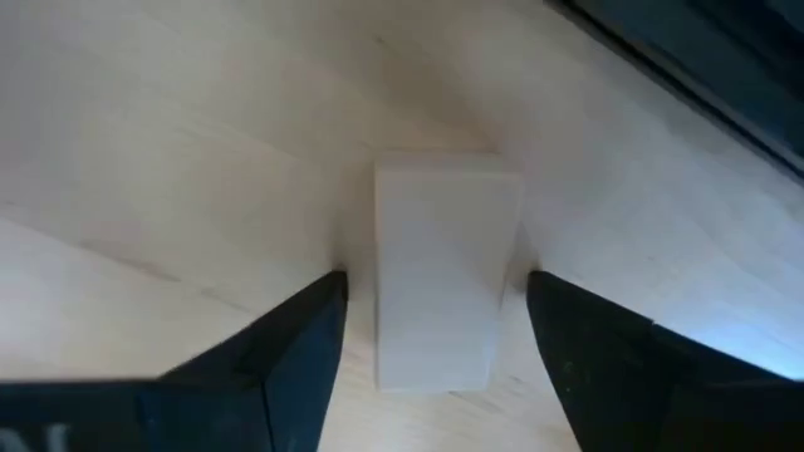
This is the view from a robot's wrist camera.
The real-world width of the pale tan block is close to 1.2 in.
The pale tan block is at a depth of 3.8 in.
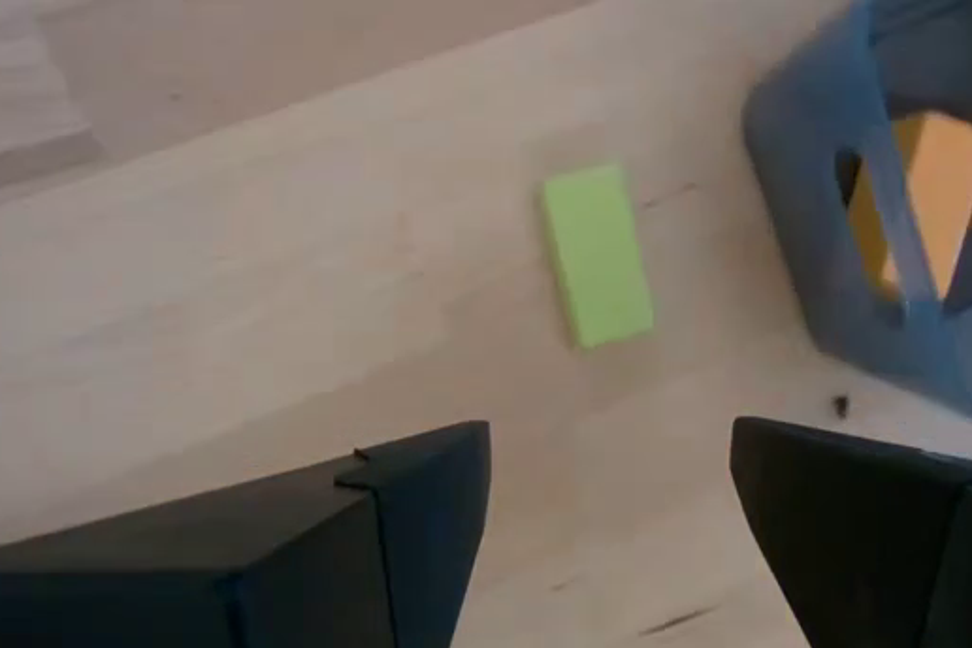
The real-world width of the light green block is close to 1.3 in.
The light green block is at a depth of 8.5 in.
